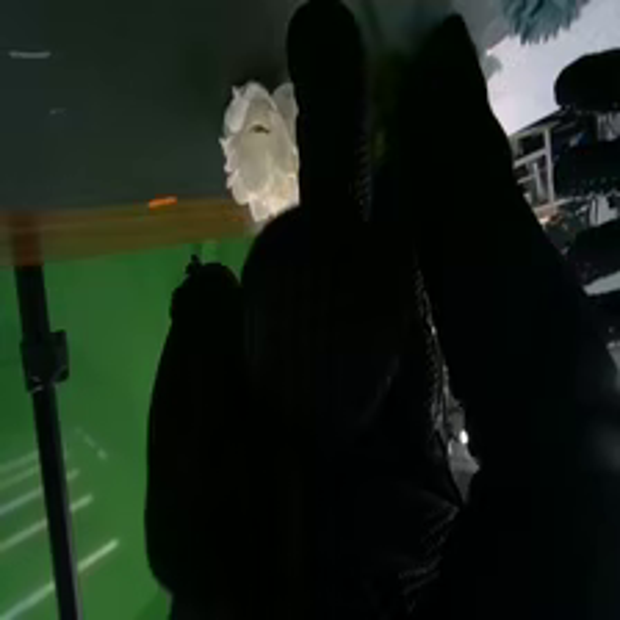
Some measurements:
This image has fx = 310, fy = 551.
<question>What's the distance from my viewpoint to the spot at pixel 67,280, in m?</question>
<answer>1.021</answer>
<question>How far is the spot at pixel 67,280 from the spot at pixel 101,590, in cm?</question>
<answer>59.9</answer>
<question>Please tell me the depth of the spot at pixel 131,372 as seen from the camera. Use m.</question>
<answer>1.127</answer>
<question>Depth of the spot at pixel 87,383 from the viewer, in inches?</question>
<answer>41.3</answer>
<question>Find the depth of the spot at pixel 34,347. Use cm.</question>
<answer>31.8</answer>
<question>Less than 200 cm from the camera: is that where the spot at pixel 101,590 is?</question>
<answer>yes</answer>
